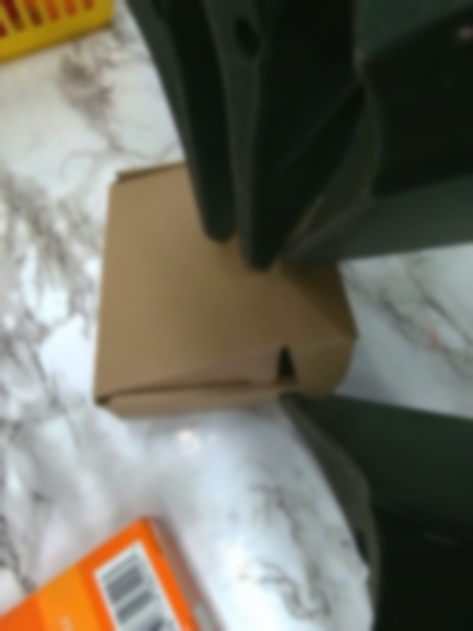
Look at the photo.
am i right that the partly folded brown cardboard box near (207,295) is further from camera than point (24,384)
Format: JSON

{"estimate": false}

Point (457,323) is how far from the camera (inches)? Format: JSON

{"estimate_in": 7.6}

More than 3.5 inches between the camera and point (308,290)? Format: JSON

{"estimate": true}

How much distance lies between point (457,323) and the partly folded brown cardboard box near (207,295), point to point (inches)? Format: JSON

{"estimate_in": 5.0}

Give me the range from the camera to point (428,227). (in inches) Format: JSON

{"estimate_in": 3.4}

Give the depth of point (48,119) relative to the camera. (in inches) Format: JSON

{"estimate_in": 11.1}

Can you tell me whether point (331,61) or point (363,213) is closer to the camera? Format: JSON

{"estimate": "point (363,213)"}

